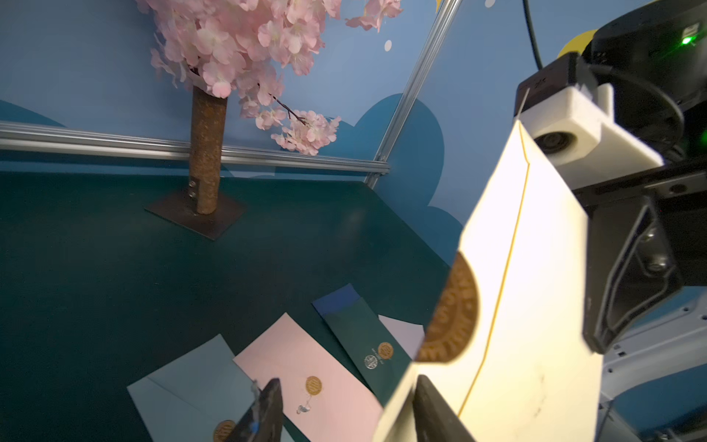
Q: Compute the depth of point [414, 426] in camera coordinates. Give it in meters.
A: 0.077 meters.
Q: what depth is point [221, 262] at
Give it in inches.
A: 17.3 inches.
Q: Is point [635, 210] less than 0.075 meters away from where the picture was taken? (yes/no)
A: No.
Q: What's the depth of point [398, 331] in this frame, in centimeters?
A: 49.2 centimeters.
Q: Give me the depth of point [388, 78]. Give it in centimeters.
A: 71.2 centimeters.
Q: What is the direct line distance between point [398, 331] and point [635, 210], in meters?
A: 0.404 meters.
